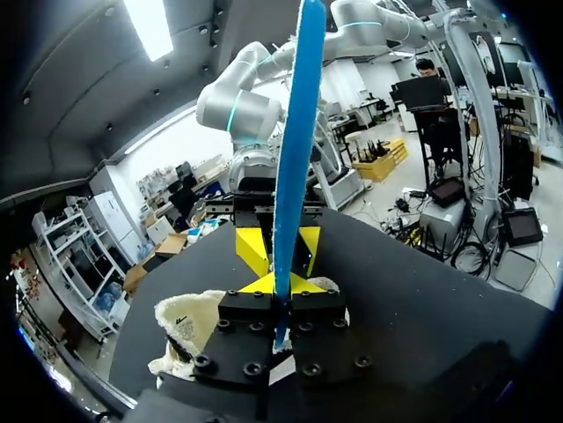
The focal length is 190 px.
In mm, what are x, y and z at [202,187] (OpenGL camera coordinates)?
(-1893, 455, -4080)

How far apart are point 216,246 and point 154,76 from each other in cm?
410.0

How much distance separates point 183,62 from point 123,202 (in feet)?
11.391

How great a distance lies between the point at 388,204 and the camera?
5.055 feet

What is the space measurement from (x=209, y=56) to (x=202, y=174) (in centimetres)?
291.9

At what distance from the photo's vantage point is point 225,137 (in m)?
4.327

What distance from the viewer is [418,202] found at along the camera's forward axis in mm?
1318

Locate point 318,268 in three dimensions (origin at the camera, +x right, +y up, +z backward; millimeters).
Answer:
(53, -93, -265)

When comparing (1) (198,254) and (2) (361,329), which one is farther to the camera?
(1) (198,254)

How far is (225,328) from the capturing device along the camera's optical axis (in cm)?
6.3

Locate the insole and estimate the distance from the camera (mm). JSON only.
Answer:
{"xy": [295, 132], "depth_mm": 52}

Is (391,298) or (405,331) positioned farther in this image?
(391,298)

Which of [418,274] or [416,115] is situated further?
[416,115]

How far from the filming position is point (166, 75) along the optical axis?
2.630 meters

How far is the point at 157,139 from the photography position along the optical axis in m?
3.727

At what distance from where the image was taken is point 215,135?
4.250 m

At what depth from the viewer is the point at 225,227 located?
611 millimetres

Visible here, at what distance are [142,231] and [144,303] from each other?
4.472 meters
